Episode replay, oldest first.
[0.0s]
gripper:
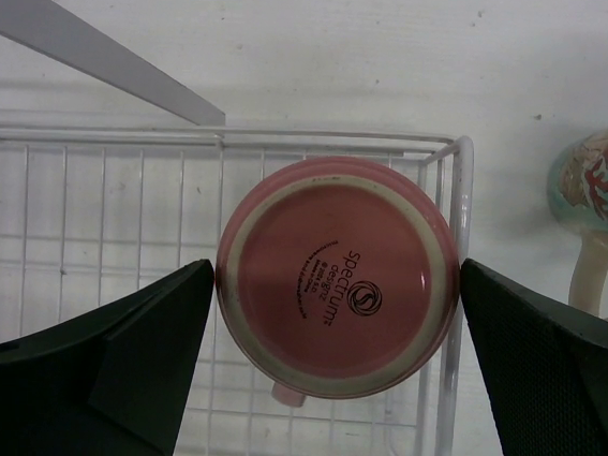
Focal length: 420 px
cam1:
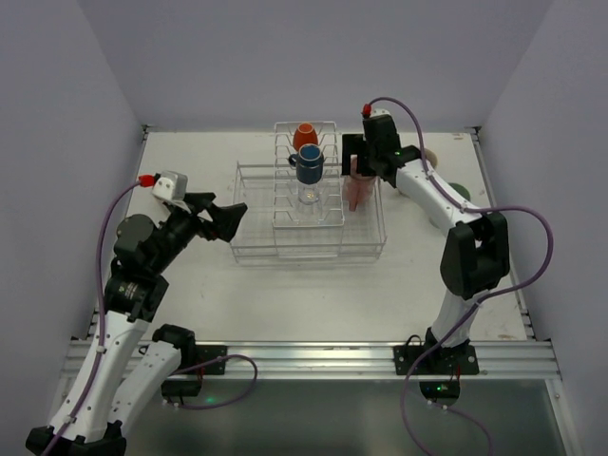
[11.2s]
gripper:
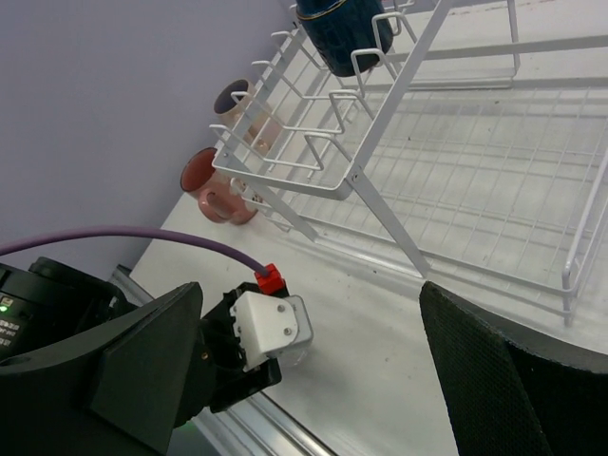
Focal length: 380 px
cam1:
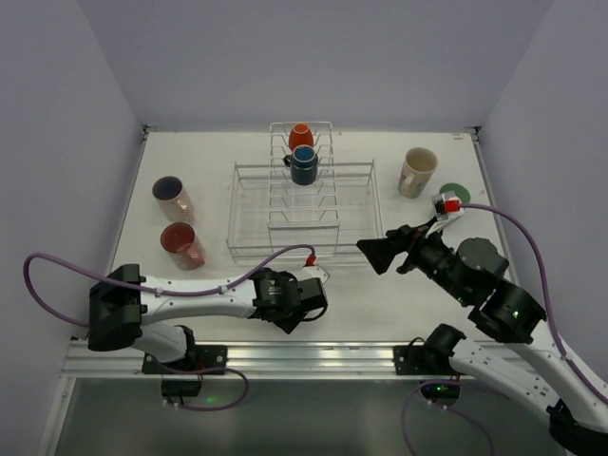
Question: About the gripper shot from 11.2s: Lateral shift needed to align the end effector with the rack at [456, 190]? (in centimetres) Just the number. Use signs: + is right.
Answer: 18.6

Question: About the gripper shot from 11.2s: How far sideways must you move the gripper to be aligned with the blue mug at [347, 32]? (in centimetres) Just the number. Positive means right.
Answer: 2.9

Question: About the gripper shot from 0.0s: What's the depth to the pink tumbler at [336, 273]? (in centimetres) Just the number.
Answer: 14.4

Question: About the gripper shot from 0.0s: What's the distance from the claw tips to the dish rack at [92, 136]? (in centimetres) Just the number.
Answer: 25.4

